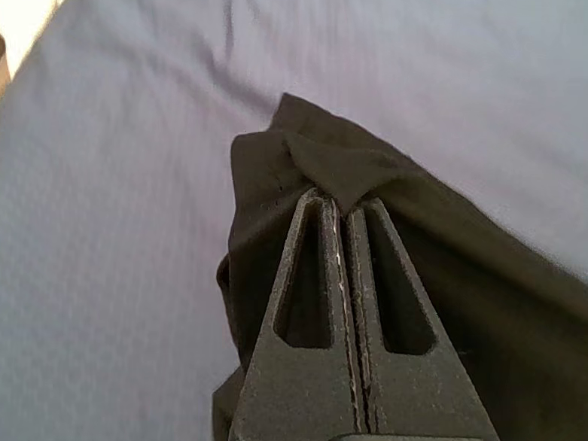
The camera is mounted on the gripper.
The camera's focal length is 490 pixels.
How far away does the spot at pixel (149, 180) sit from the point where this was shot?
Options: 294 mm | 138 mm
294 mm
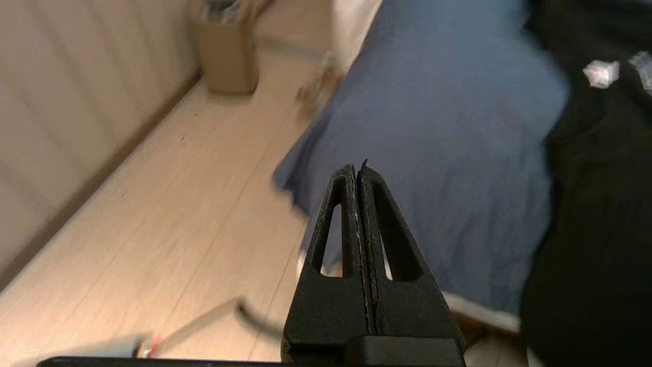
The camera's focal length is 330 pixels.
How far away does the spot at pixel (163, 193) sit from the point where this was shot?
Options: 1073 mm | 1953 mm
1073 mm
